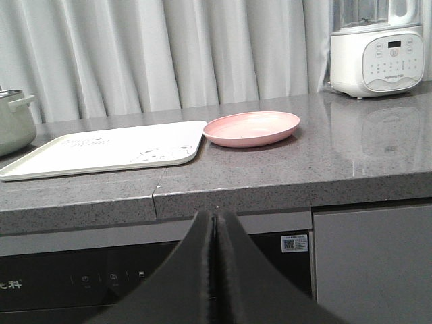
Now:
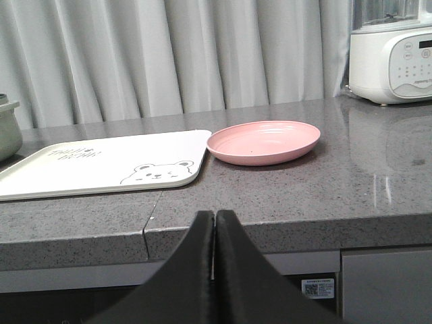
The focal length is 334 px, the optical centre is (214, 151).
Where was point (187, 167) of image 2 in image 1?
[186, 149]
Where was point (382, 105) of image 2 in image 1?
[358, 98]
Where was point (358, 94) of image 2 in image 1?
[338, 89]
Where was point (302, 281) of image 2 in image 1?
[282, 237]
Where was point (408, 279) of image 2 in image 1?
[366, 233]
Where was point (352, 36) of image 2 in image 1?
[332, 38]
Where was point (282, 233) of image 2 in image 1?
[264, 195]
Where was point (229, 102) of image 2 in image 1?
[223, 98]
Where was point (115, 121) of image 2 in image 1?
[118, 115]
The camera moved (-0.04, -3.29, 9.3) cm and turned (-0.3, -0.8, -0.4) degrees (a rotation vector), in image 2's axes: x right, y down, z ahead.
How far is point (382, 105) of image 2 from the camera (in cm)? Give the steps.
Match in image 1: (358, 98)
Lens distortion: small
Without the rotation = (358, 98) rotated by (0.3, 0.8, 0.4) degrees = (364, 97)
Parallax in x = 364 - 382 = -18 px
Pixels from centre = 364 - 214 = 150 px
Depth = (focal length * move right - pixels from centre * move ahead) / parallax = (334 * (-0.04) - 150 * 9.3) / (-18) = (-13.36 - 1395) / (-18) = -1408.36 / (-18) = 78.2 cm
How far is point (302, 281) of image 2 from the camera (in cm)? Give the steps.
Match in image 1: (282, 237)
Lens distortion: small
Without the rotation = (282, 237) rotated by (0.3, 0.8, 0.4) degrees = (286, 236)
Parallax in y = 236 - 281 = -45 px
Pixels from centre = 236 - 151 = 85 px
Depth = (focal length * move down - pixels from centre * move ahead) / parallax = (334 * (-3.29) - 85 * 9.3) / (-45) = (-1098.86 - 790.5) / (-45) = -1889.36 / (-45) = 42.0 cm
